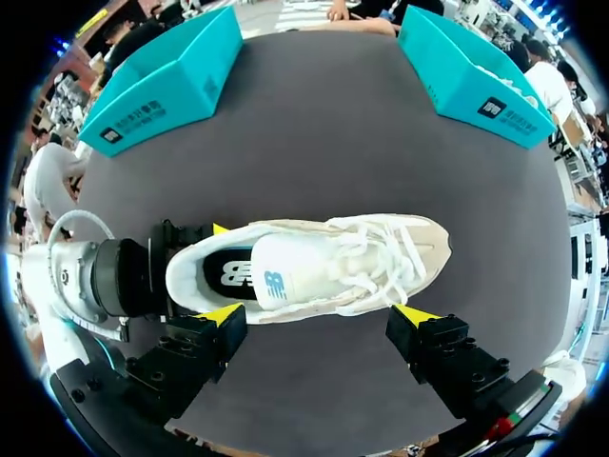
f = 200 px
Query: Measure how far the shoe at pixel (315, 272) and the surface at (262, 309) are from each other. [centimeters]
Result: 5.8 cm
Query: How far apart, point to point, are the surface at (256, 248) and the surface at (453, 216)? [centimeters]
Result: 27.2 cm
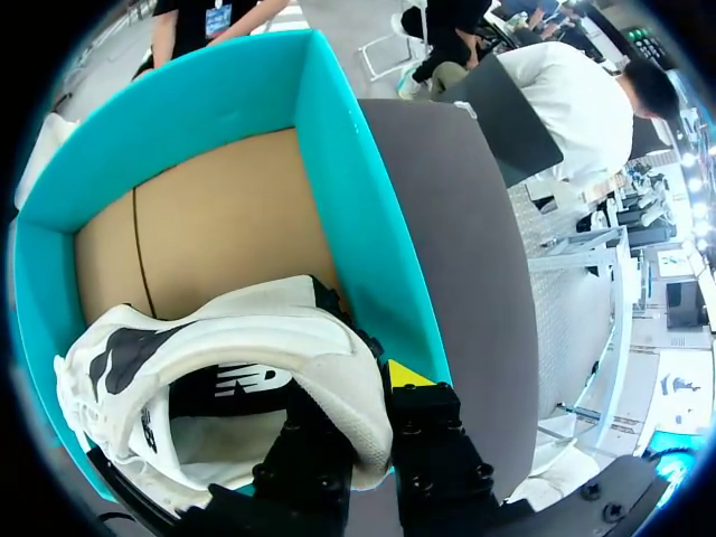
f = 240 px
Query: Measure how far the surface at (366, 256) and the white sneaker at pixel (225, 348) are from each other. [centimeters]
Result: 10.2 cm
Query: How far apart, point to point, are the surface at (373, 206) and the surface at (247, 115)? [centimeters]
Result: 17.6 cm
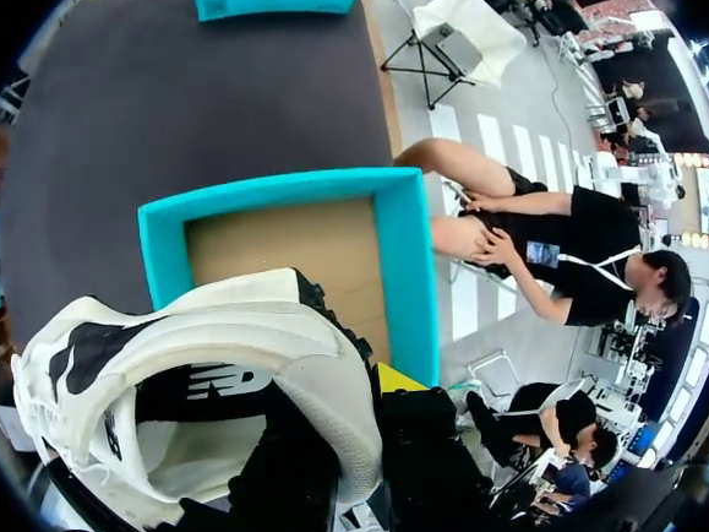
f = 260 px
Query: Measure how far the surface at (476, 193) and the surface at (414, 218) are from each other. [centimeters]
Result: 64.6 cm
Query: How far apart, point to point, are the surface at (419, 77) and the surface at (300, 342)? [centimeters]
Result: 172.7 cm
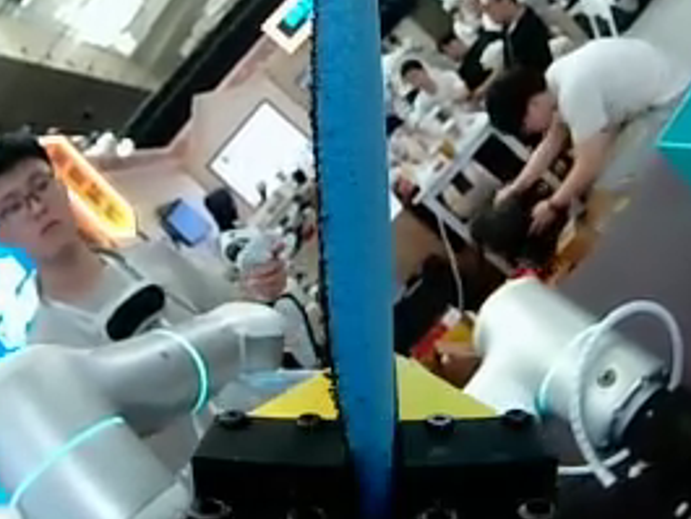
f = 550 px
Query: Measure how far the surface at (202, 311) and the surface at (449, 288) are from each other. [centimeters]
Result: 171.9 cm
Query: How far apart, point to point, are the surface at (684, 9) and the surface at (22, 27)? [centimeters]
Result: 621.1 cm
